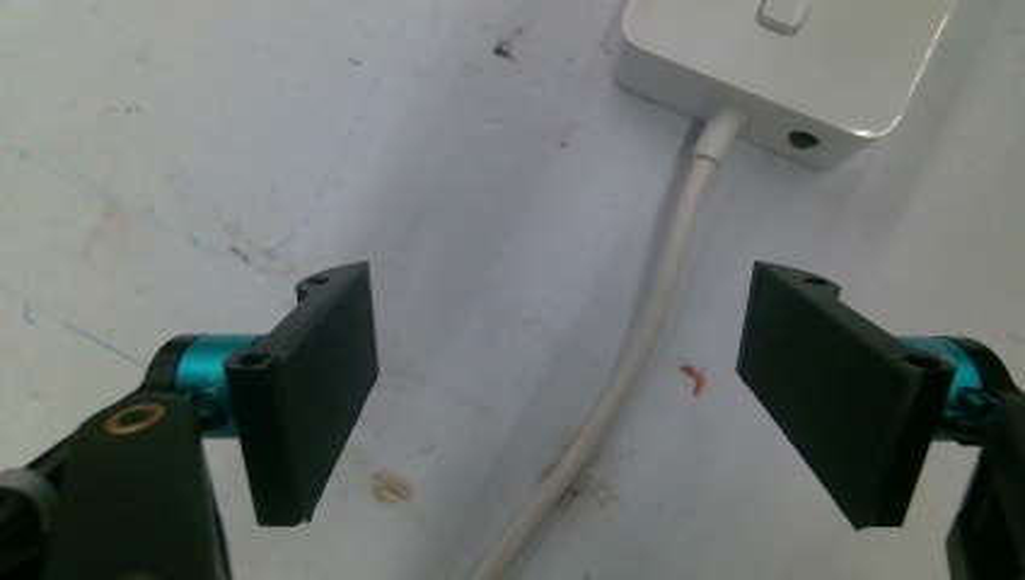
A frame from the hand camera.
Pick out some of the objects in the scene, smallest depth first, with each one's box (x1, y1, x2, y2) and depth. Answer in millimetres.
1. white adapter box: [614, 0, 955, 169], 151 mm
2. white cable: [471, 109, 747, 580], 166 mm

